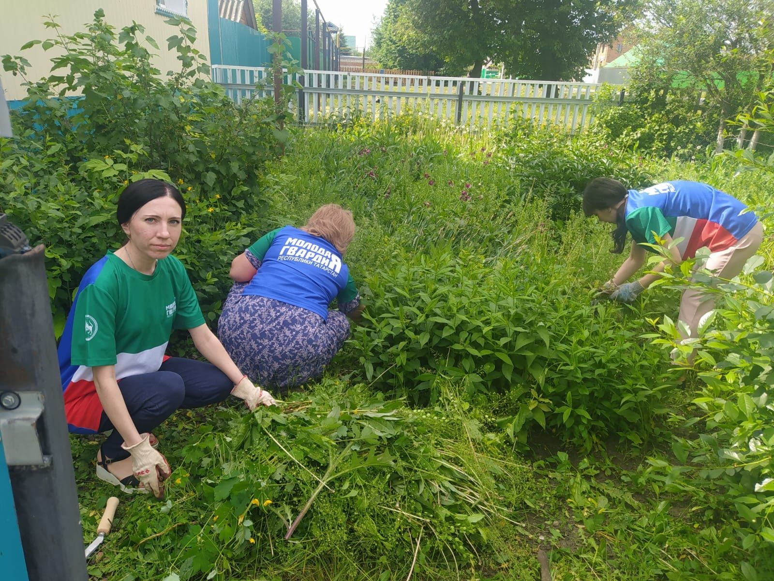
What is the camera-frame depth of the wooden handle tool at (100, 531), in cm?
208.6
